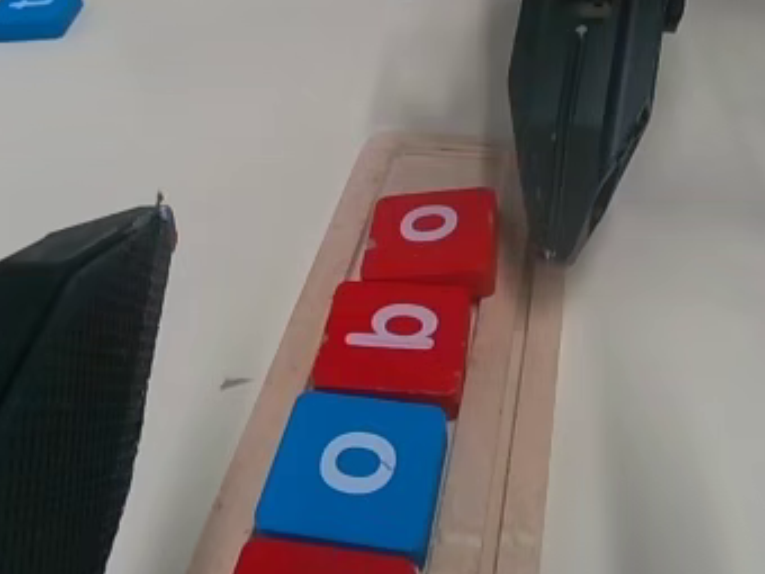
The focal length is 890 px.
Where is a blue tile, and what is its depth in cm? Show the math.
Position in the image: (352, 482)
Endpoints: (277, 455), (438, 487)
Size in pixels = sqrt((438 - 277)**2 + (487 - 455)**2) = 164 px
Physical size ~ 2.8 cm
Depth = focal length * physical size / size in pixels = 890 * 2.8 / 164 = 15.2 cm
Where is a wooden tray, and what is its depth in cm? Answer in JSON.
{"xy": [482, 572], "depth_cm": 14.0}
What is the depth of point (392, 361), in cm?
17.1
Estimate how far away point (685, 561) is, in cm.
14.8
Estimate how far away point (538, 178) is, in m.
0.18
